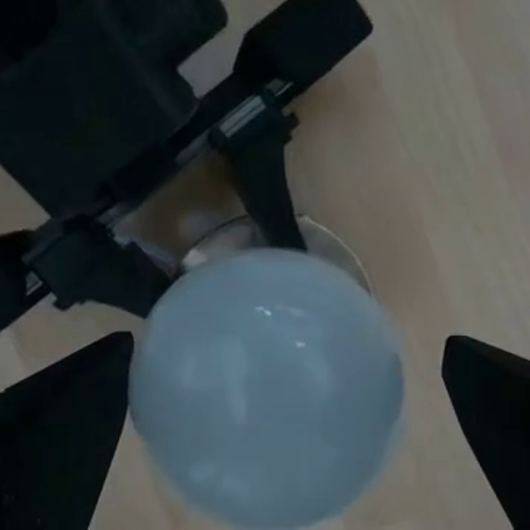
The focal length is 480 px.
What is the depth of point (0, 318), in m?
0.176
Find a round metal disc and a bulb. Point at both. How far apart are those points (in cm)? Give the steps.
Round metal disc: at (234, 236), depth ≈ 24.1 cm
Bulb: at (268, 377), depth ≈ 9.5 cm
Offset in the image plane ≈ 3.8 cm
Depth offset = 24.1 - 9.5 = 14.6 cm
Straight-line distance = √(offset in the image plane² + depth offset²) = √(3.8² + 14.6²) = 15.1 cm
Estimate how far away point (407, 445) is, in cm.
24.2
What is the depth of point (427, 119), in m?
0.237
